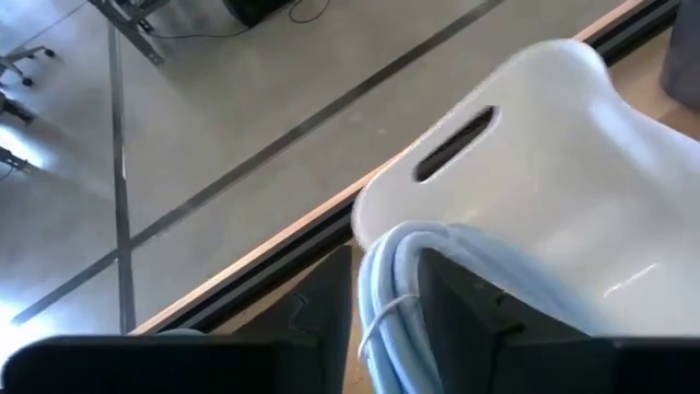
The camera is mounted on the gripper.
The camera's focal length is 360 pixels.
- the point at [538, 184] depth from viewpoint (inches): 8.5
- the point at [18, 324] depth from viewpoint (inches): 65.9
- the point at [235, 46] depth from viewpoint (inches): 87.6
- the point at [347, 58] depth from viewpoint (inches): 69.9
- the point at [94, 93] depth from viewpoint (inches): 104.0
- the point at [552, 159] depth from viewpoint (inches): 8.1
